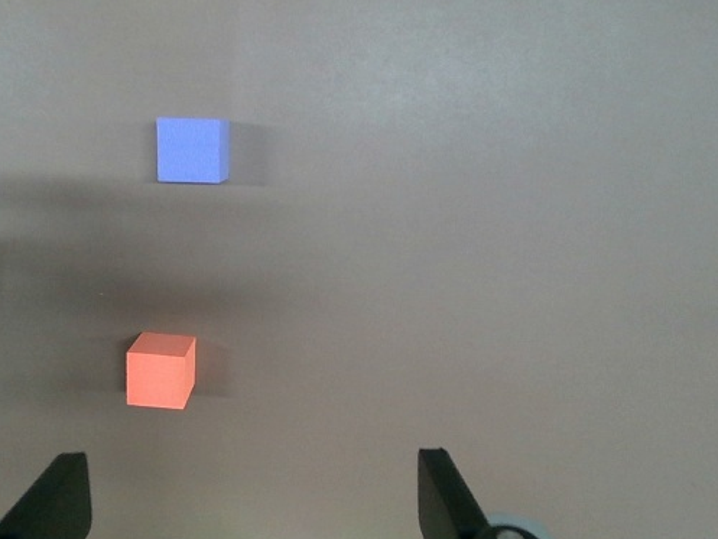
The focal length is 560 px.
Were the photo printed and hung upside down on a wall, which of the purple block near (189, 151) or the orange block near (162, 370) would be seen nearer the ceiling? the orange block
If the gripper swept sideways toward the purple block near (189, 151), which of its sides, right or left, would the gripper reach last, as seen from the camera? left
